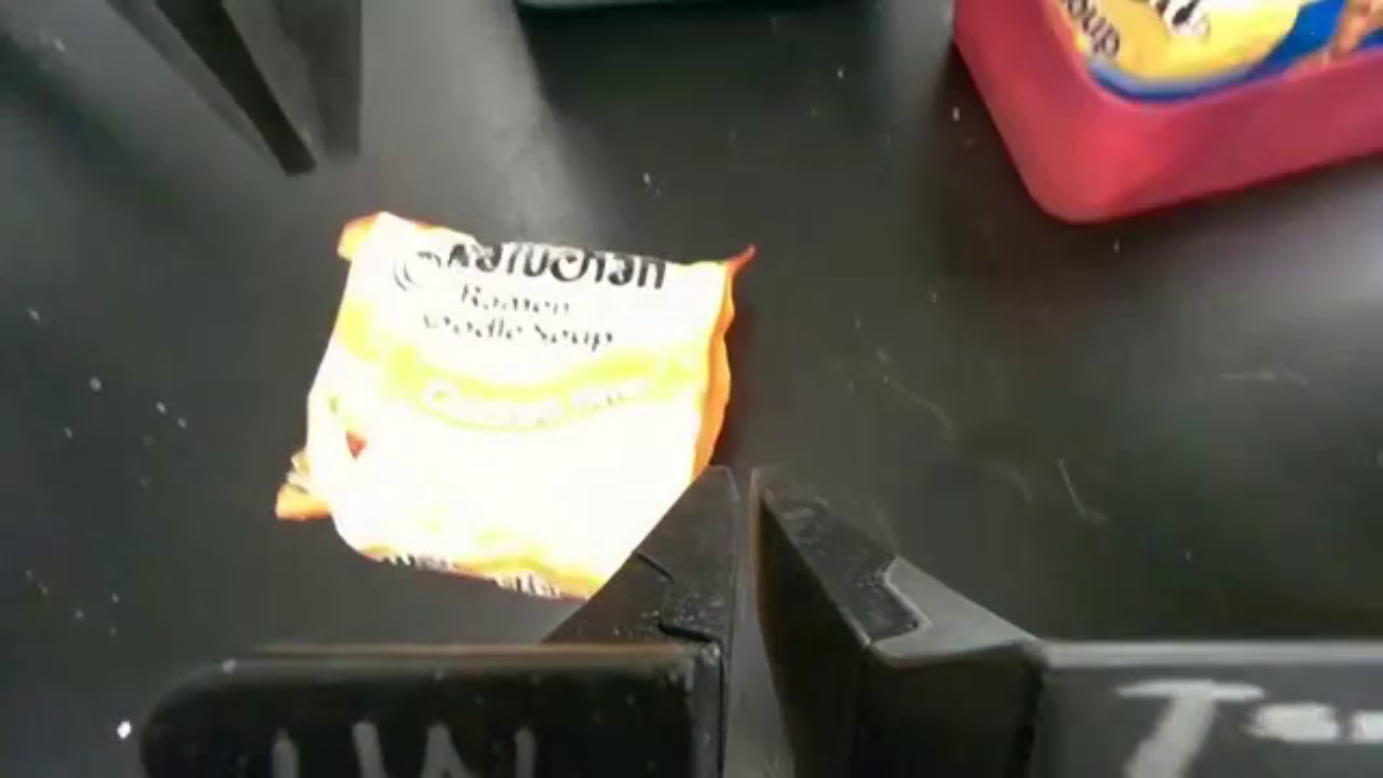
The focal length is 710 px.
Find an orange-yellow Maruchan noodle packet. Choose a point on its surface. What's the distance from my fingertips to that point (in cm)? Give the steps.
Where the fingertips would meet: pixel (758, 509), depth ≈ 10.9 cm
Orange-yellow Maruchan noodle packet: pixel (521, 387), depth ≈ 21.6 cm
Ahead = object depth - fingertip depth = 21.6 - 10.9 = 10.7 cm
Right of the fingertips ≈ -6.2 cm
Down from the fingertips ≈ -1.9 cm
Distance = √(ahead² + right² + down²) = √(10.7² + (-6.2)² + (-1.9)²) = 12.5 cm
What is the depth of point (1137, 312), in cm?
23.4
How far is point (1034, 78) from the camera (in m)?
0.221
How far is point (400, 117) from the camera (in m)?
0.315
